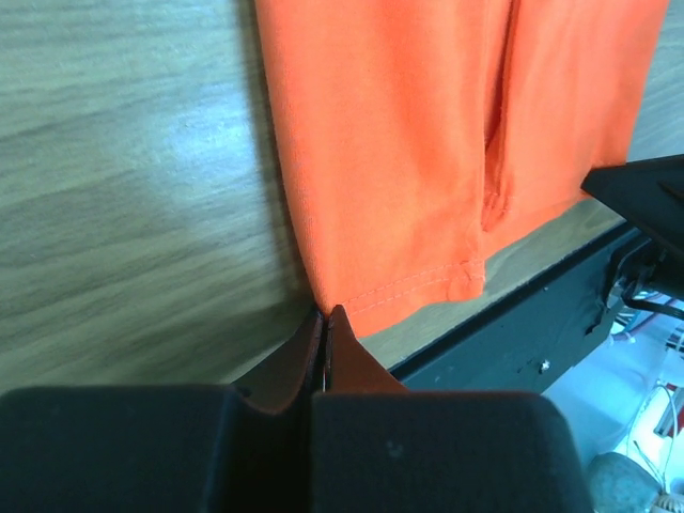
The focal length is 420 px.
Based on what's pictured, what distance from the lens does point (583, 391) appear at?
0.454 m

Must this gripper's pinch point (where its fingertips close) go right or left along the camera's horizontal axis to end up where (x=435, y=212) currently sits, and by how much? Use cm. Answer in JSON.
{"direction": "right", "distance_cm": 4.1}

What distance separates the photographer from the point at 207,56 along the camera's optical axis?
0.097 m

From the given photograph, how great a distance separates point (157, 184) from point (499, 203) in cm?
14.0

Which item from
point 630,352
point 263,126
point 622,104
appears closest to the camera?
point 263,126

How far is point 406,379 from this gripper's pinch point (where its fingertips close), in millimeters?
86

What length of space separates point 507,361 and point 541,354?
5.1 centimetres

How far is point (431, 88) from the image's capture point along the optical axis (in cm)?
13.4

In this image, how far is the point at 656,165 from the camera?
214 mm

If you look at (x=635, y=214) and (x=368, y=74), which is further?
(x=635, y=214)

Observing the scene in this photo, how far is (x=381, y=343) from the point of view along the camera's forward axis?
18.6 cm

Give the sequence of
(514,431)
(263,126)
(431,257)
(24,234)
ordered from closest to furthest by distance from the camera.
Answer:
(514,431), (24,234), (263,126), (431,257)

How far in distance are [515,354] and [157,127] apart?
0.870 ft

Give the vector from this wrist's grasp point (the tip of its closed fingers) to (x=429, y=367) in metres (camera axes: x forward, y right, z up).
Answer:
(0.073, 0.051, -0.037)

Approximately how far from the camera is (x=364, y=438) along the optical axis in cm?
3.1

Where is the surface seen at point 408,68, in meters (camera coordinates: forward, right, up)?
(0.129, 0.020, 0.060)

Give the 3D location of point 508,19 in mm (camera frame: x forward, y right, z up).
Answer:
(154, 61, 90)

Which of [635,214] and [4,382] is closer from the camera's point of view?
[4,382]

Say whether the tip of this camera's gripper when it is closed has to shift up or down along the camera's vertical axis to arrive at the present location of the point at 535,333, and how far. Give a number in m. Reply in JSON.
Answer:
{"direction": "down", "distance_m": 0.032}

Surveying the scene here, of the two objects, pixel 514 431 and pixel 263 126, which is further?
pixel 263 126

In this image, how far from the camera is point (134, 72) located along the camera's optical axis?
89mm

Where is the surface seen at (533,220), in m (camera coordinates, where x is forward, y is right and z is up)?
(0.217, 0.098, 0.021)

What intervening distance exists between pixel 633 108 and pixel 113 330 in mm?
268

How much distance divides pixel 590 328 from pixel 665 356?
450mm

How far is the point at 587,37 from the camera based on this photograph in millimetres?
187

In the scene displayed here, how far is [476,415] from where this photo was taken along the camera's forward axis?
0.032m

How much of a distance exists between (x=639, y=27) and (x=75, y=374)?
0.280 metres
